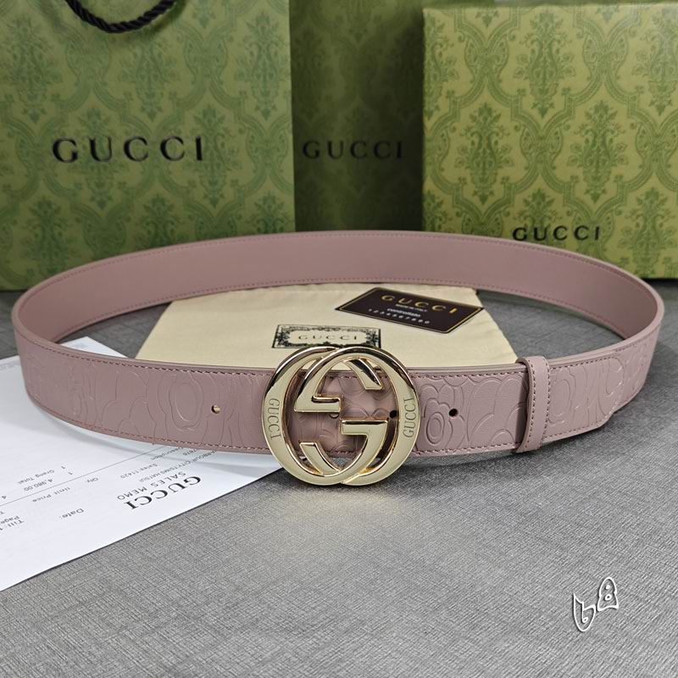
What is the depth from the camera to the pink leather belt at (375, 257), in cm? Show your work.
Edge pixels: (11, 323), (657, 342)
Actual size parallel to the image plane: about 37.0 cm
Apparent size = sqrt((657 - 11)^2 + (342 - 323)^2) = 646 px
Focal length: about 860 px
Depth = focal length * actual size / apparent size = 860 * 37.0 / 646 = 49.3 cm
